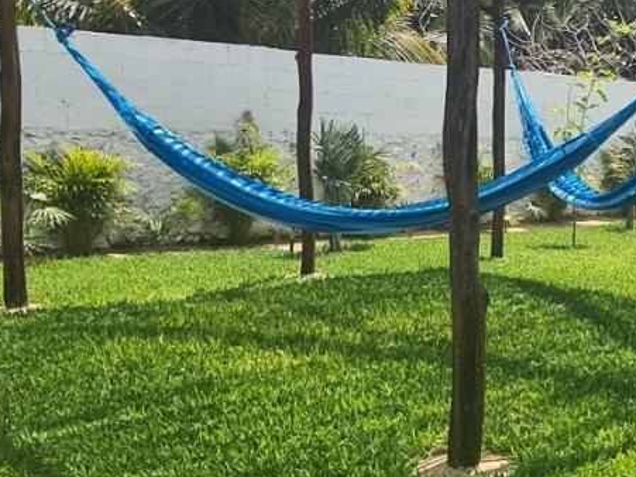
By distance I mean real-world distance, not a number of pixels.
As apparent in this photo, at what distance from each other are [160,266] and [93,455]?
2844 mm

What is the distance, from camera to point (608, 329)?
3.73 meters

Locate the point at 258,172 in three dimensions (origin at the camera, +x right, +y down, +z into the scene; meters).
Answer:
(-0.38, -0.41, 5.96)

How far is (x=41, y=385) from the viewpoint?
2825mm

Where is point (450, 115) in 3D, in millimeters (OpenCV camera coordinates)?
(301, -283, 2200)

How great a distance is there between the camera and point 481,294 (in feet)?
7.28

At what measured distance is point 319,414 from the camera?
264 centimetres

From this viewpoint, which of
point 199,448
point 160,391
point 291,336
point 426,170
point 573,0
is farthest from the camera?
point 573,0

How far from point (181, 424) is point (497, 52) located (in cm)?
331

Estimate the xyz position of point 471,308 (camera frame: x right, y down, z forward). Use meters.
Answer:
(0.35, 0.16, 2.20)

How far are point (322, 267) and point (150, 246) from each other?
135 cm

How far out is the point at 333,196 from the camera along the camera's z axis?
21.4 ft

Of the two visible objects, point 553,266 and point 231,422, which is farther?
point 553,266

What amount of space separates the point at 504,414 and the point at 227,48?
4.20 metres

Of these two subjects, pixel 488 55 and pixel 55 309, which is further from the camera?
pixel 488 55

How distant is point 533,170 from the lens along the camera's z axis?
3277 mm

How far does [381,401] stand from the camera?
9.03 ft

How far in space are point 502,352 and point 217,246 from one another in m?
3.15

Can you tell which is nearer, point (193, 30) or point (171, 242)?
point (171, 242)

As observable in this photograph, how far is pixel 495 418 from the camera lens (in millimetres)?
2642

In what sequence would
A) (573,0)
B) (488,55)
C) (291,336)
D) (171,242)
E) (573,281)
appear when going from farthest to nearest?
(573,0) → (488,55) → (171,242) → (573,281) → (291,336)

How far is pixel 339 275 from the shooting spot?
4.83 meters

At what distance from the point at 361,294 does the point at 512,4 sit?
7.09 m
